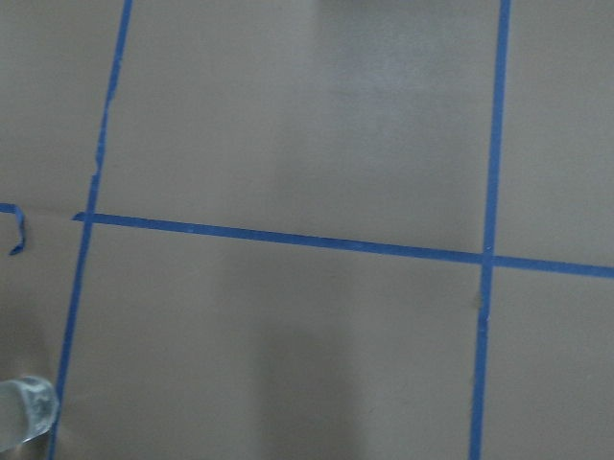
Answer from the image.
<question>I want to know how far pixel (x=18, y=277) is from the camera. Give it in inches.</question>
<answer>18.4in.</answer>
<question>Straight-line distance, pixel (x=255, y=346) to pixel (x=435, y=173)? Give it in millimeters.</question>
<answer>240mm.</answer>
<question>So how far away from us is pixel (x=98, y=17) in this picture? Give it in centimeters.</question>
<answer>49.3cm.</answer>
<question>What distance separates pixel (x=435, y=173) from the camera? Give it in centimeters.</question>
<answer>42.6cm.</answer>
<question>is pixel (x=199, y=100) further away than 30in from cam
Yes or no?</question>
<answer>No.</answer>
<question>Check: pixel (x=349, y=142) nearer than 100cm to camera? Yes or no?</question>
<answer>Yes.</answer>
